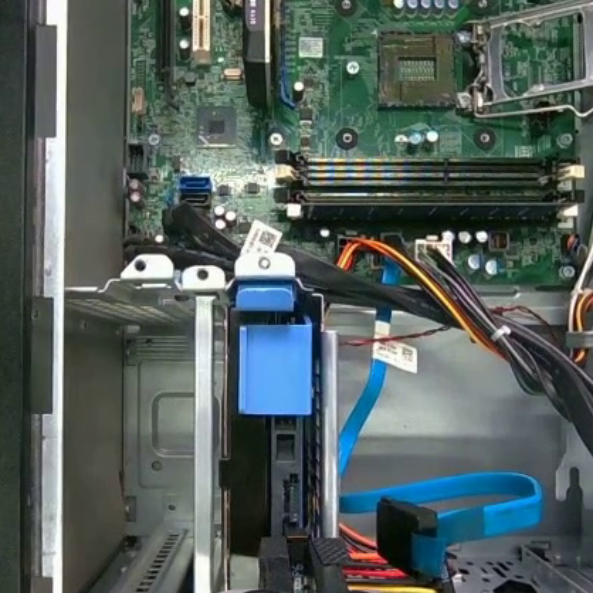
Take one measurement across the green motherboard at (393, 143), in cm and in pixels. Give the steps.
Real span ≈ 24.3 cm
Opposite edges: (129, 143), (575, 143)
Span in the image = 575 − 129 = 446 px
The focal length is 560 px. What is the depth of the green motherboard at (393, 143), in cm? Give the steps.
Distance = focal length × real span / span in the image = 560 × 24.3 / 446 = 30.5 cm
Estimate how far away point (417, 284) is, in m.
0.258
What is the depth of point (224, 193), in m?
0.305
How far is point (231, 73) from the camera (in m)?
0.306
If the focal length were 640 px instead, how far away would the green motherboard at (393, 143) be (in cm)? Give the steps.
Distance = focal length × real span / span in the image = 640 × 24.3 / 446 = 34.9 cm
